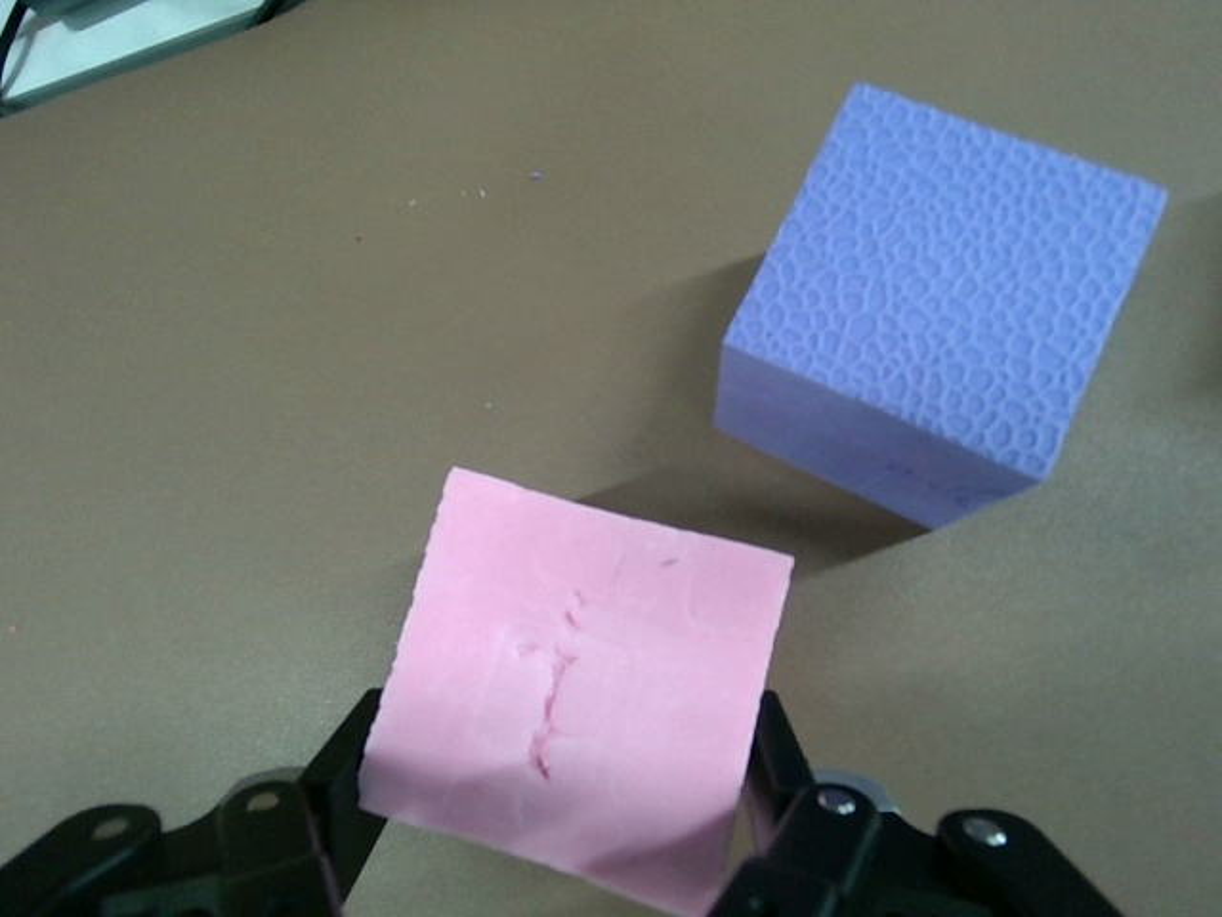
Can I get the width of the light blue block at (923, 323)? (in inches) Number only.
2.3
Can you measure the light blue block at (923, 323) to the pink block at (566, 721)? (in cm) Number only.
9.2
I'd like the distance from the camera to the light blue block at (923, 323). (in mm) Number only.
129
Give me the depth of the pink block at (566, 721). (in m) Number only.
0.122
